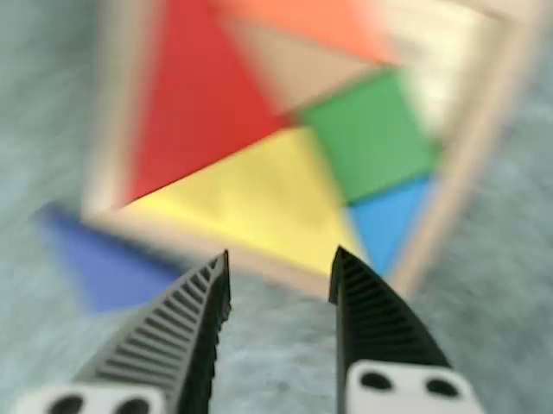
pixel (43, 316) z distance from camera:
17.4cm
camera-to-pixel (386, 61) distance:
11.6cm
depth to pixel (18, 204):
14.6cm
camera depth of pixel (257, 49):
11.6cm
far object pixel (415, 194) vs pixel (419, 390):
pixel (415, 194)
